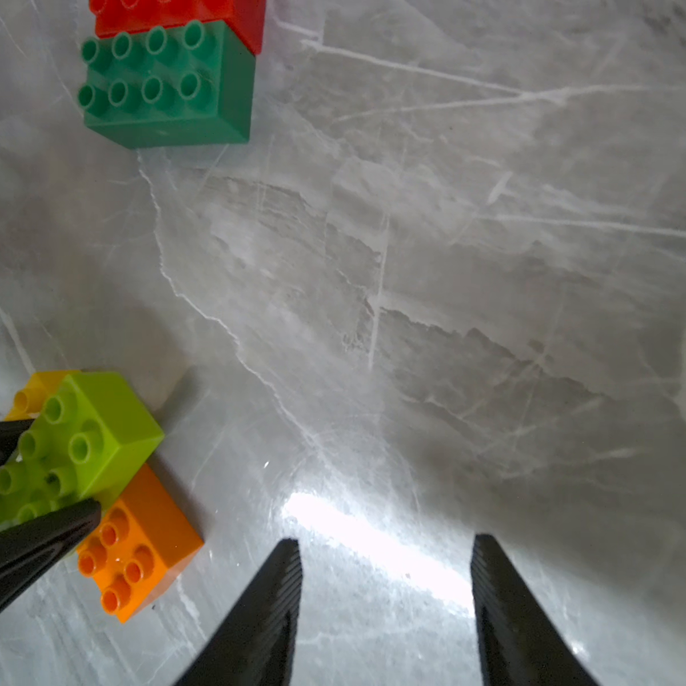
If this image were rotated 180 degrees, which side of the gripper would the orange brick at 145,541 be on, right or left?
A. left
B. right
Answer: B. right
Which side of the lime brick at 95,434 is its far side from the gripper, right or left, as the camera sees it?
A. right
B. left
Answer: B. left
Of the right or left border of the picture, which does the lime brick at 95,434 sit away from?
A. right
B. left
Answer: A. right
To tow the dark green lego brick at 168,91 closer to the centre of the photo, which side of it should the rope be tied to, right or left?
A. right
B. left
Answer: A. right
